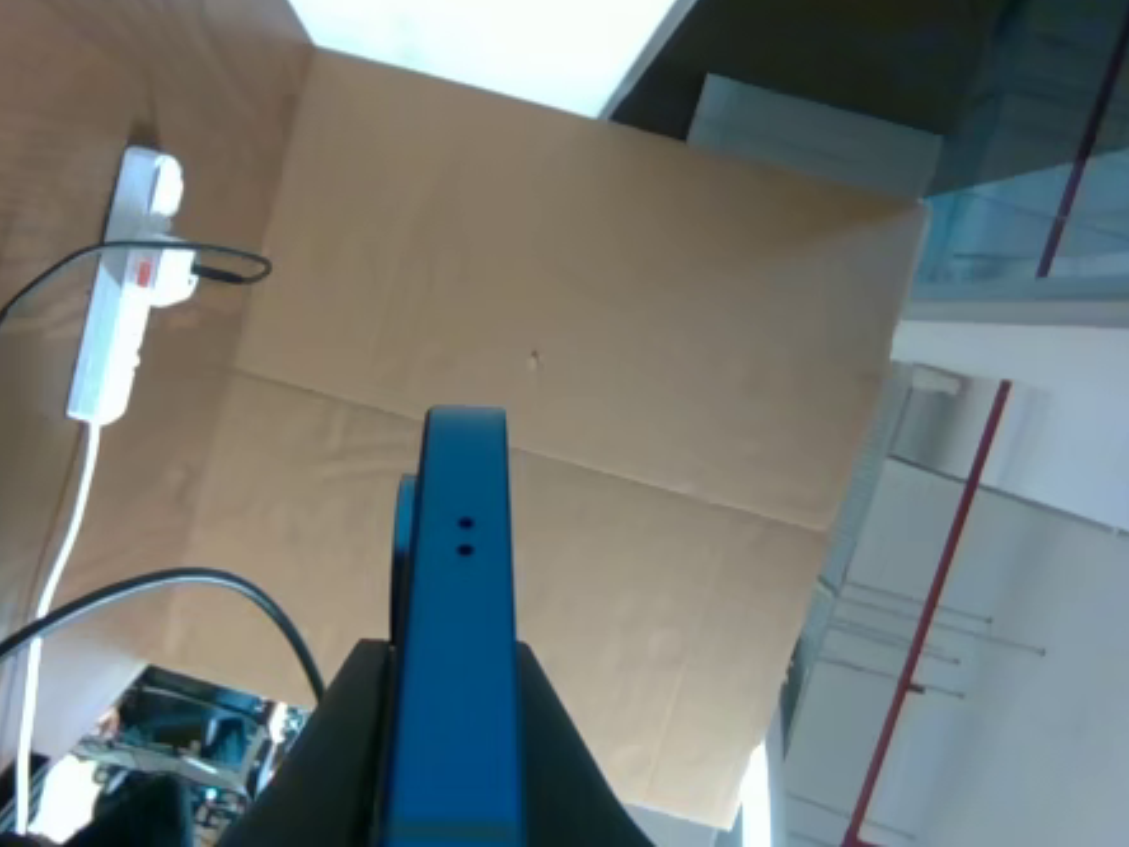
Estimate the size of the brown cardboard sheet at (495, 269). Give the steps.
Actual size ~ 76.4 cm
Edges: (275, 212), (882, 371)
Apparent size = sqrt((882 - 275)**2 + (371 - 212)**2) = 627 px
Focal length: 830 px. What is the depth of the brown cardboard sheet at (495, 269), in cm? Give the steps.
Distance = focal length * actual size / apparent size = 830 * 76.4 / 627 = 101.1 cm
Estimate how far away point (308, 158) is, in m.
1.022
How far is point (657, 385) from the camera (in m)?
1.009
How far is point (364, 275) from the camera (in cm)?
102.8
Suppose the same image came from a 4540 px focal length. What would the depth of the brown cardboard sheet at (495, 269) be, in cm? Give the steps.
Distance = focal length * actual size / apparent size = 4540 * 76.4 / 627 = 553.2 cm
